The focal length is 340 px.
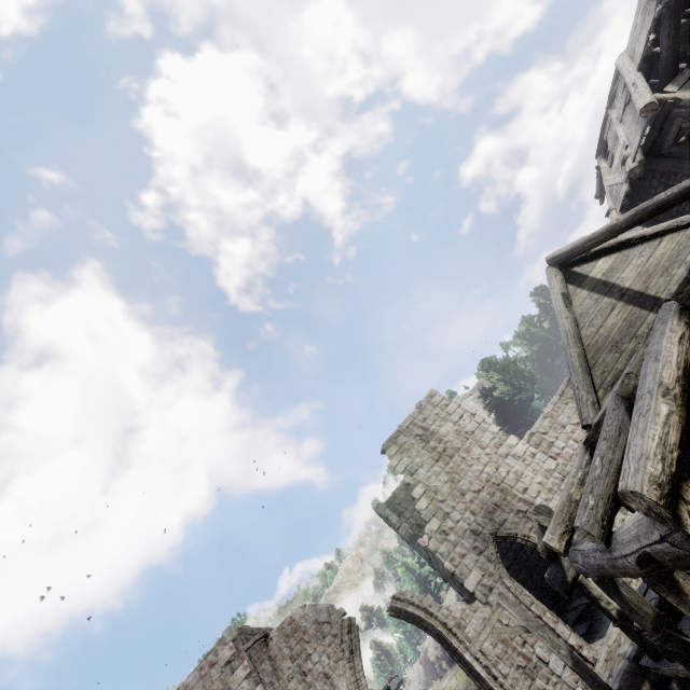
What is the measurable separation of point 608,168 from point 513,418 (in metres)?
37.9

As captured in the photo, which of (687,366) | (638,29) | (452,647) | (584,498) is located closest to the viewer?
(687,366)

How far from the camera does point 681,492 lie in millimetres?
3232

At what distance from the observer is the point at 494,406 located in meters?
50.8

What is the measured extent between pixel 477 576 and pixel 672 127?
18.3 metres

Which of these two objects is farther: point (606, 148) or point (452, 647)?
point (606, 148)

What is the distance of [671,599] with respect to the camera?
4.39 metres

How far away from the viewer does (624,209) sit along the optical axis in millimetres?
16062

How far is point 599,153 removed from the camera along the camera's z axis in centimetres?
1933

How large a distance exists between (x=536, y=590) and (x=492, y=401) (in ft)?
132

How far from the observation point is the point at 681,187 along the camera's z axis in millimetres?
8242

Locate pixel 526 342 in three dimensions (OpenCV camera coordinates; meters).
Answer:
(40.28, -0.60, 76.50)

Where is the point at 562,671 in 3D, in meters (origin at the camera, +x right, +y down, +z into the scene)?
(6.56, 9.85, 10.42)

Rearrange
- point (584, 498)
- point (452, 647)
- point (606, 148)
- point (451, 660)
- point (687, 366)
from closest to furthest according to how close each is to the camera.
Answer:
point (687, 366) < point (584, 498) < point (452, 647) < point (606, 148) < point (451, 660)

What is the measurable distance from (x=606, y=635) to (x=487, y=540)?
4024 millimetres

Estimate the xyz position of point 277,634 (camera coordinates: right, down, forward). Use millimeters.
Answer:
(-2524, 10842, 12922)

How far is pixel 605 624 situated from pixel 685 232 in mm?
13141

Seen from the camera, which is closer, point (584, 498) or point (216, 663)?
point (584, 498)

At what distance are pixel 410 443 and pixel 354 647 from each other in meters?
7.79

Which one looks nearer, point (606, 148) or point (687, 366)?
point (687, 366)

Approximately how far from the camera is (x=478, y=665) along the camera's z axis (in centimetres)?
1091

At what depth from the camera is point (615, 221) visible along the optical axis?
9.28 m

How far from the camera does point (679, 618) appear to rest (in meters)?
8.95
